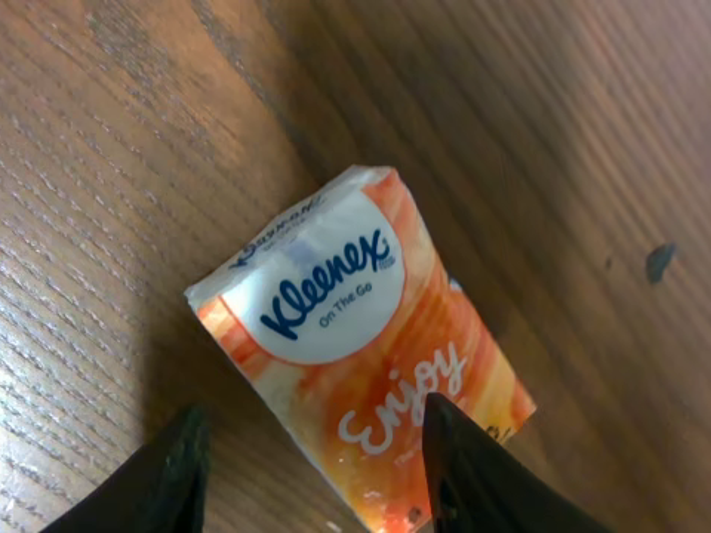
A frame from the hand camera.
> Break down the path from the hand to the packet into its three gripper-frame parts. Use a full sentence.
The three-part move needed to put the fingertips on the packet is 7 mm to the right, 21 mm up and 11 mm forward.
